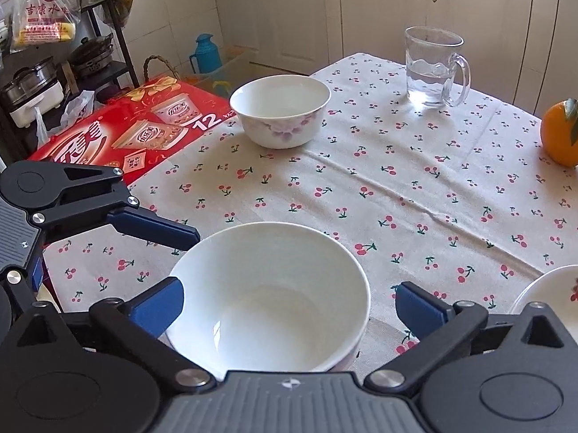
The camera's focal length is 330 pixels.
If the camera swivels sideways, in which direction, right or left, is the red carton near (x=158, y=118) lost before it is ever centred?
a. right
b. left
a. right

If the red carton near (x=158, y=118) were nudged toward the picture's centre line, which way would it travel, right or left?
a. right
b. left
a. right

